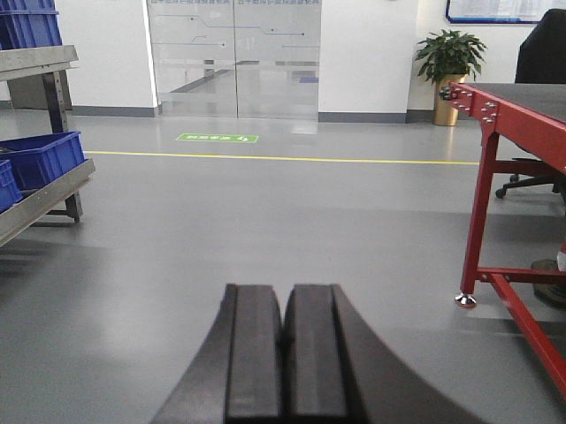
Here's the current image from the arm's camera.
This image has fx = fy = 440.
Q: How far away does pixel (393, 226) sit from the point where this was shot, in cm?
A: 228.2 centimetres.
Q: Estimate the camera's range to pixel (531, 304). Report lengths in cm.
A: 161.6 centimetres.
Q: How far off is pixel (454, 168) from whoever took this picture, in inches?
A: 125.0 inches.
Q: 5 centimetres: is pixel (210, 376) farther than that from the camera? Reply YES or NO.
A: YES.
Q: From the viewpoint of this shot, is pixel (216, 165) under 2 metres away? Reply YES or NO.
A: NO.
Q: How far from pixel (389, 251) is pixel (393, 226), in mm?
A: 277 millimetres.
